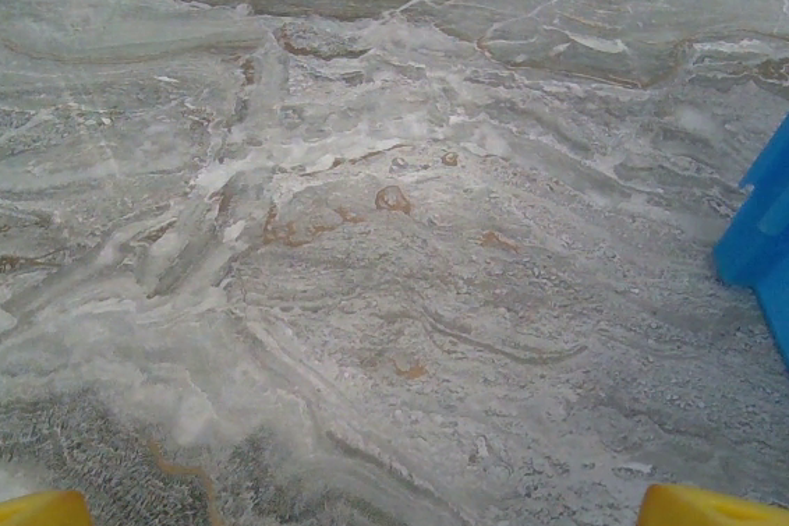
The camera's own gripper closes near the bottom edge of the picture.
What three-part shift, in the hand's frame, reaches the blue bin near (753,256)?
12.3 cm to the right, 1.5 cm up and 9.3 cm forward from the fingertips.
